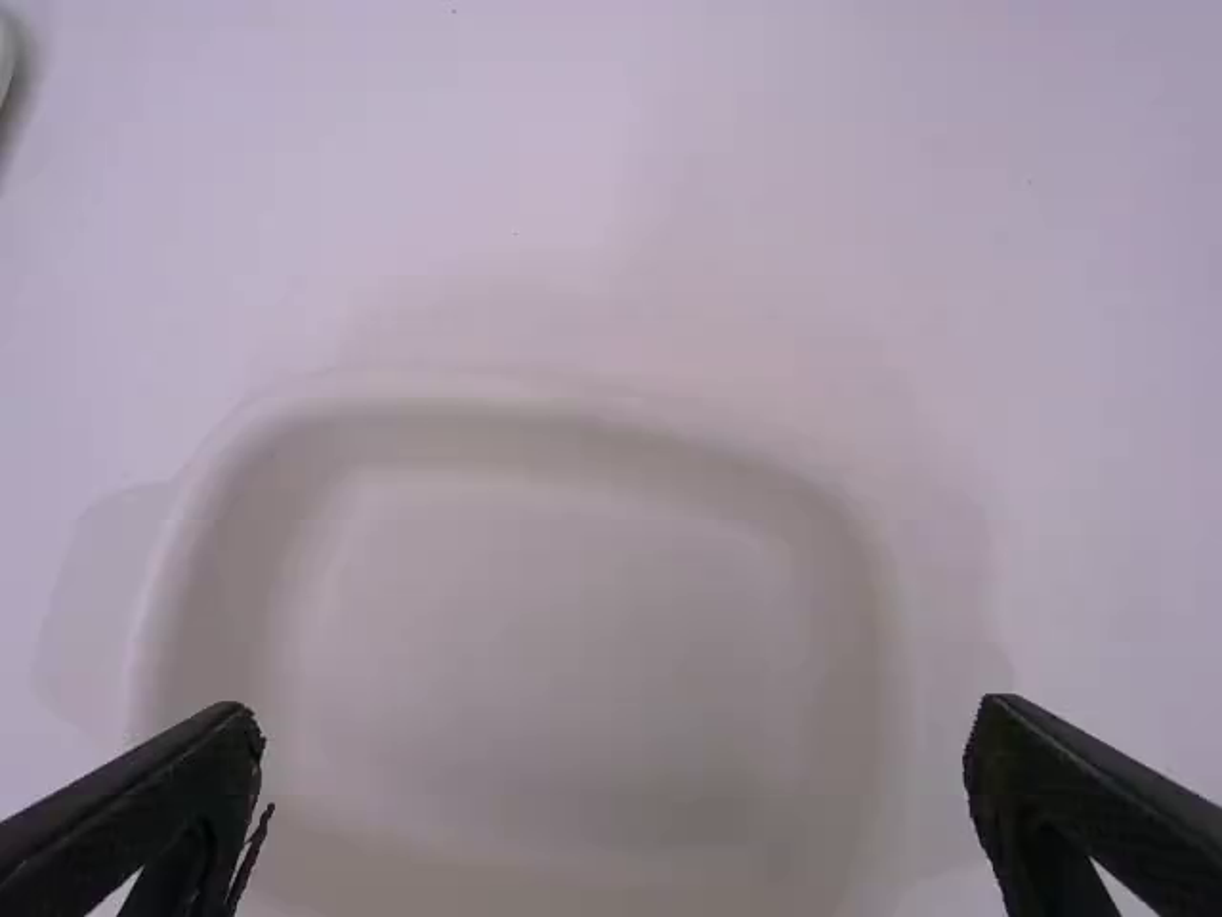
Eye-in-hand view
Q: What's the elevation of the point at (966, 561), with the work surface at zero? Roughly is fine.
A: 0 inches
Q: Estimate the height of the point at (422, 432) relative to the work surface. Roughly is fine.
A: 1 inch
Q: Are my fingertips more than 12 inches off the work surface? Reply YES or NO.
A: NO
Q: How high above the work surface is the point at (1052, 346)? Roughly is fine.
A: 0 inches
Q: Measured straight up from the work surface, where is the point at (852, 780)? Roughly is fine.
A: 1 inch
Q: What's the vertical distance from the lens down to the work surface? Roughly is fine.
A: 9 inches
